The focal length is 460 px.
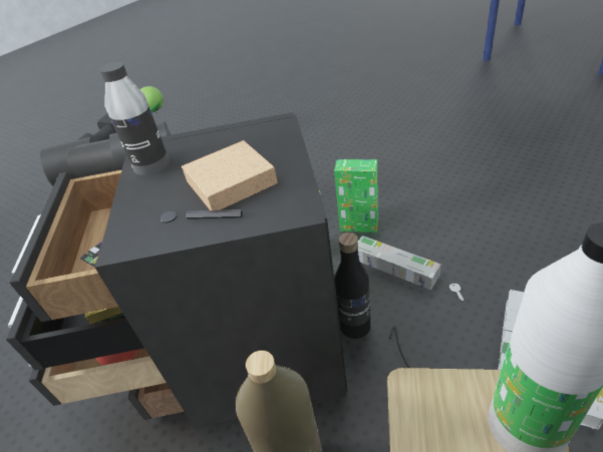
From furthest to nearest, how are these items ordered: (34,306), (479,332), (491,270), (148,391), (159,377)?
1. (491,270)
2. (479,332)
3. (148,391)
4. (159,377)
5. (34,306)

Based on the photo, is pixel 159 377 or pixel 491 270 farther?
pixel 491 270

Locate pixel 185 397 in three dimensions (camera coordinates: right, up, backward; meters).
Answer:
(-0.180, -0.265, -0.705)

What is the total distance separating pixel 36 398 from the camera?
852 millimetres

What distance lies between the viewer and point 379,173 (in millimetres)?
1245

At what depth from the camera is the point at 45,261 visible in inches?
23.12

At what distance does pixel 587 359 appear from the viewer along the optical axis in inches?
14.77

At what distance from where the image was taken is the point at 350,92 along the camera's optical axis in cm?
163.4

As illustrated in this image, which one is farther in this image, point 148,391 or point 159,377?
point 148,391

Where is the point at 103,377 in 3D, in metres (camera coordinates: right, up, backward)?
(-0.295, -0.226, -0.683)

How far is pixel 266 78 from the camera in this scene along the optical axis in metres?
1.819

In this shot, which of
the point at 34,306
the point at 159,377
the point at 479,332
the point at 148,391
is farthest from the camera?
the point at 479,332

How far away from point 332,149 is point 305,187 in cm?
81.7

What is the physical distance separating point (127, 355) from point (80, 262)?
0.553 ft

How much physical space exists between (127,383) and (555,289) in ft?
1.993

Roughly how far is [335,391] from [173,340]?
0.981ft

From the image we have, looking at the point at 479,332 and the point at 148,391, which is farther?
the point at 479,332

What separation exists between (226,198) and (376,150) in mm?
855

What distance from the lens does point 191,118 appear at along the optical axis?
1.638 m

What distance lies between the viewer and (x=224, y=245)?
51.8 cm

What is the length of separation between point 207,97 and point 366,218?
0.992 meters

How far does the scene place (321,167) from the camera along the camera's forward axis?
1302 mm

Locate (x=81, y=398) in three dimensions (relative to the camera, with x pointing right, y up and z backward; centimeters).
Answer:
(-34.1, -26.7, -70.9)
